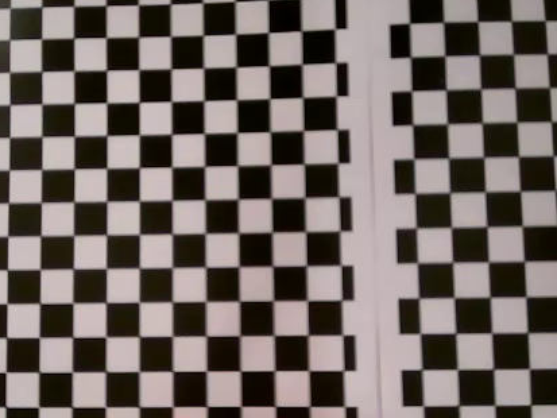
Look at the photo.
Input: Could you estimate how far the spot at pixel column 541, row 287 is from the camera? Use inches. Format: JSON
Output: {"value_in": 3.5}
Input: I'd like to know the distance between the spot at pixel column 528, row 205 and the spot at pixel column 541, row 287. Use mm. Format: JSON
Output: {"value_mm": 15}
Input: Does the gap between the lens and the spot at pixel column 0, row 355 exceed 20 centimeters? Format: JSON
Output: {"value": false}
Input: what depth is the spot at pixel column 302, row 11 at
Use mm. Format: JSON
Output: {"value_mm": 91}
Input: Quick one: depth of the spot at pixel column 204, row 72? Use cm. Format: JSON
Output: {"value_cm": 9.0}
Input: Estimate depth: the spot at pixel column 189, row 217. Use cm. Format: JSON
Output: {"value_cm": 8.9}
